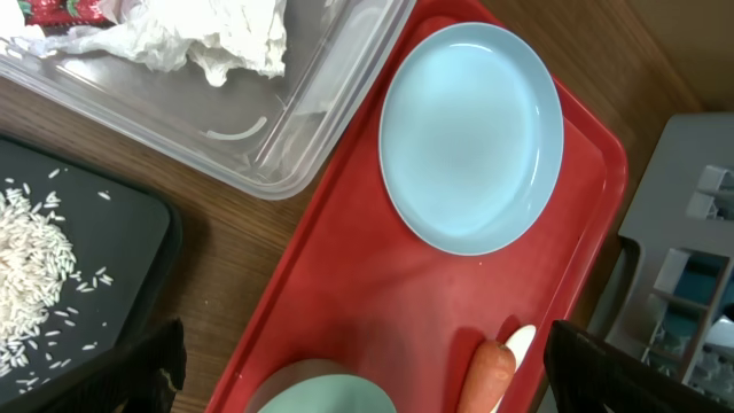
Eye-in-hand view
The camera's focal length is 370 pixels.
Counting only the direction the gripper points, the pale blue bowl located at x=473, y=121 is ahead of the jaw tips by 24.7 centimetres.
The approach depth from the fingertips to the red tray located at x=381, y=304 is about 16.9 centimetres.
Centering the tool tip on the red tray calls for a sideways translation of 1.2 centimetres right.
To line up with the pale blue bowl located at x=473, y=121, the gripper must shift right.
